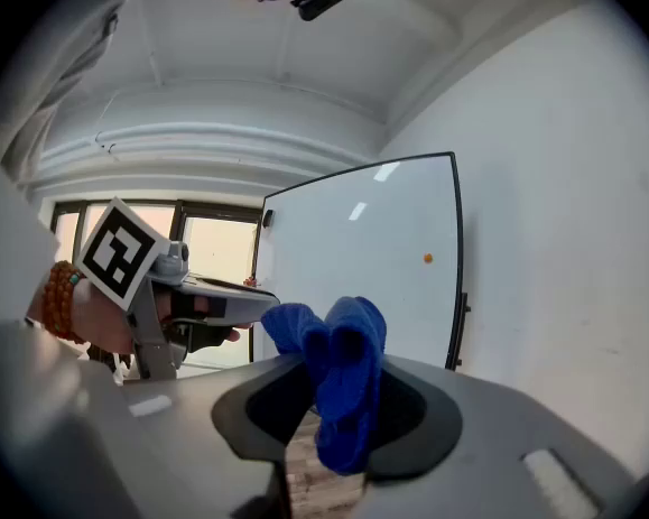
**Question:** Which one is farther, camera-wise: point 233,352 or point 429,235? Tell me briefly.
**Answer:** Point 233,352 is the more distant one.

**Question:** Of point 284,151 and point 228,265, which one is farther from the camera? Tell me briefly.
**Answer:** Farther: point 228,265

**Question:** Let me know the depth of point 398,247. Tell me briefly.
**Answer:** 64.1cm, roughly.

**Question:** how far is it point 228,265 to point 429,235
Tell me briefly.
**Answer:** Looks like 164.4cm.

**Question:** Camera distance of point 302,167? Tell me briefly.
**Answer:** Roughly 124.8cm from the viewpoint.

